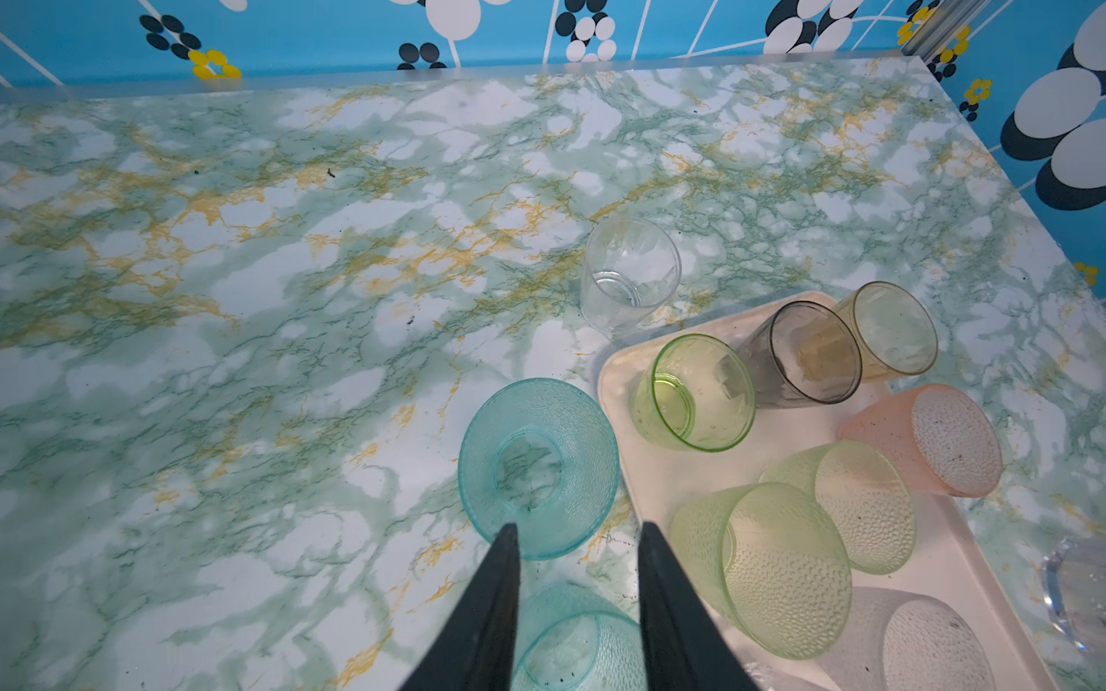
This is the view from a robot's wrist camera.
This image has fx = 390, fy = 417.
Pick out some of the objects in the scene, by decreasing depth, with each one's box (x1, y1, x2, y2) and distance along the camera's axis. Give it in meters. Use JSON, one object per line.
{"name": "clear cup", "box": [736, 301, 862, 408], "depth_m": 0.333}
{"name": "beige tray", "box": [598, 292, 1056, 691], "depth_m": 0.322}
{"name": "orange plastic cup", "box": [839, 384, 1003, 498], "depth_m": 0.270}
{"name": "light green cup", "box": [760, 441, 916, 575], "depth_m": 0.256}
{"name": "clear cup", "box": [818, 587, 994, 691], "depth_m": 0.221}
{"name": "light green cup", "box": [669, 483, 852, 659], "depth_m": 0.206}

